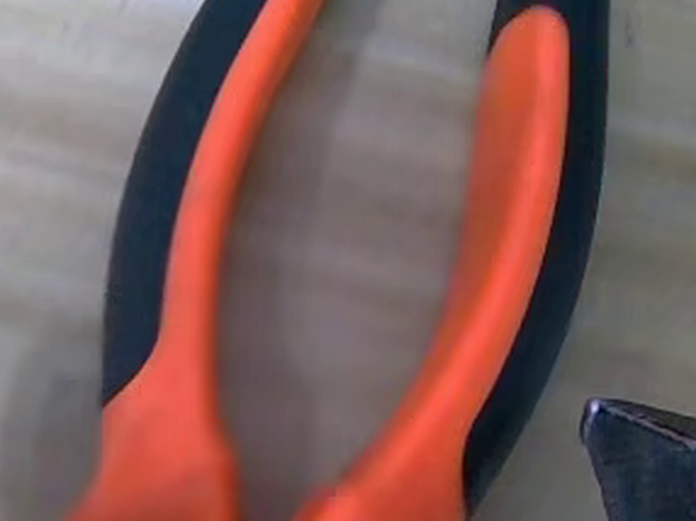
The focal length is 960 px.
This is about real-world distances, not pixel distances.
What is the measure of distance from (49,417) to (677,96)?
98mm

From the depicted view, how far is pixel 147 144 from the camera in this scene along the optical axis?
0.12m

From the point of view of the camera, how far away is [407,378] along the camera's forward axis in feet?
0.41

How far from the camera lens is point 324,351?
12.4 cm

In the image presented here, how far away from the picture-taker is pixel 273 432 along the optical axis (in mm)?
119

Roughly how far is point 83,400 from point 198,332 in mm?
22

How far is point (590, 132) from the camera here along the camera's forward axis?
0.13m

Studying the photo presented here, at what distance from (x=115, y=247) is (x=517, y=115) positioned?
0.05m

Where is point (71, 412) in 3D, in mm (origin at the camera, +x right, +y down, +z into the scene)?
(-35, 19, 117)

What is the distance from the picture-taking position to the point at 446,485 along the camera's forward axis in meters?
0.11

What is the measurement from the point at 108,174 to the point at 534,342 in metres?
0.06

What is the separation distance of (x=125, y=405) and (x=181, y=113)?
0.04 metres

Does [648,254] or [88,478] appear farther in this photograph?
[648,254]

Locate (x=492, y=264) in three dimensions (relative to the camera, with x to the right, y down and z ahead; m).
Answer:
(0.016, 0.001, 0.117)

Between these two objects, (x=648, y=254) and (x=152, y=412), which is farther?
(x=648, y=254)

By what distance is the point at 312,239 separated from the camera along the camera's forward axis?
5.11 inches

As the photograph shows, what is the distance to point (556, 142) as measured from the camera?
0.12 metres

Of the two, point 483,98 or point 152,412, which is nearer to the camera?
point 152,412

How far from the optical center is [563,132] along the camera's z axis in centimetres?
12.5

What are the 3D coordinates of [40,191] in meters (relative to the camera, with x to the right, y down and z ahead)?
(-0.041, -0.010, 0.127)
